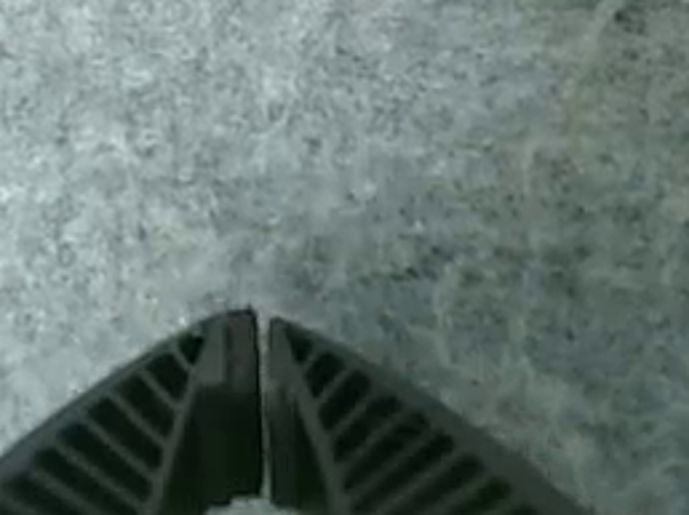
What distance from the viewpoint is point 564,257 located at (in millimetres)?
158

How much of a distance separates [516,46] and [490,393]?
4.7 centimetres

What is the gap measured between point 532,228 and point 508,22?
0.095ft

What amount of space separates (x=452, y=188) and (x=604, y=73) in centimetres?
2.6

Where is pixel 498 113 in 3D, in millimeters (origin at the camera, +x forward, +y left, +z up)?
(162, -21, 20)

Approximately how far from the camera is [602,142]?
0.526ft

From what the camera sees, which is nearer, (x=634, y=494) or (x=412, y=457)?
(x=412, y=457)

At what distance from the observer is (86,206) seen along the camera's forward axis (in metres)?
0.165

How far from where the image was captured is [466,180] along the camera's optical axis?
0.529ft

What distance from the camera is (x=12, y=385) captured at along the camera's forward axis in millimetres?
161

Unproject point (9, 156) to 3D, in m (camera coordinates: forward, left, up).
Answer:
(0.168, 0.047, 0.014)

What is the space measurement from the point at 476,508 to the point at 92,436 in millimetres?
35

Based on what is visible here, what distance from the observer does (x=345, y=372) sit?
12.1 centimetres

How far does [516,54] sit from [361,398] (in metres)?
0.063

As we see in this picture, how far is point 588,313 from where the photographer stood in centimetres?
15.7

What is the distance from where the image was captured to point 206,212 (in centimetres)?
16.4

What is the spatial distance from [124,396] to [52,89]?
0.214 feet

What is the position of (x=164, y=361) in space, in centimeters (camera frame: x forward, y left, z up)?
(12.4, 1.8, -1.1)

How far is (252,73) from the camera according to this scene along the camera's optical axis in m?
0.167
